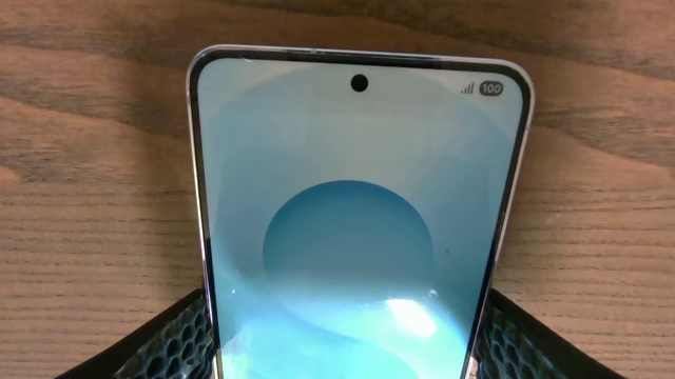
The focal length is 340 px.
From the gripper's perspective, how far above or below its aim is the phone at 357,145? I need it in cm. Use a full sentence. The up/down offset of the phone at 357,145 from the tool axis, in the gripper frame, is 4.9 cm up.
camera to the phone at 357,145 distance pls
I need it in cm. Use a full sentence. By my estimate, the phone at 357,145 is 7.2 cm from the camera.
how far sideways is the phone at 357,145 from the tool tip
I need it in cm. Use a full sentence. The side offset from the fingertips to the phone at 357,145 works out to 0.5 cm right.
